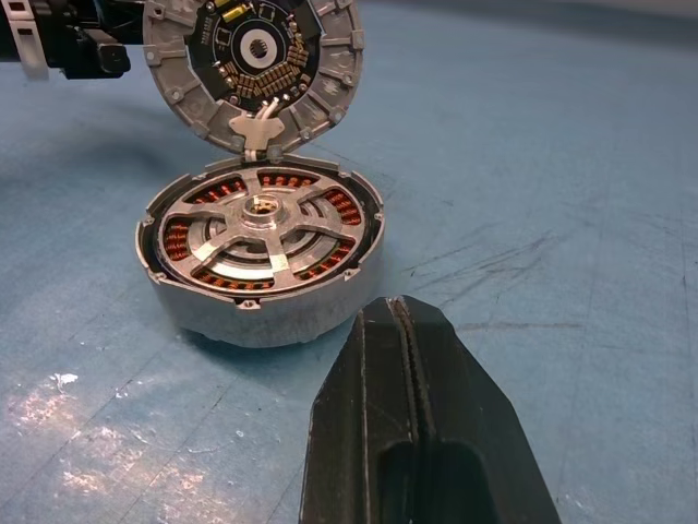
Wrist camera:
- Report the depth value at the spot at pixel (524, 226).
- 0.229 metres
- Estimate depth: the motor housing at (256, 257).
- 0.160 metres
- how far is the motor housing at (256, 257) from the spot at pixel (383, 302) in real life
- 0.077 metres
- What's the distance from my viewpoint to the spot at pixel (196, 400)?
- 0.152 metres
- does the spot at pixel (56, 180) sit further than 0.11 metres away from the lens
- Yep
- Estimate depth: the spot at pixel (633, 308).
- 0.189 metres
- Let me know the depth of the spot at pixel (383, 302).
- 0.096 metres
- Would you say the spot at pixel (575, 500) is behind the spot at pixel (197, 192), depth-wise, from the camera's view?
- Nope
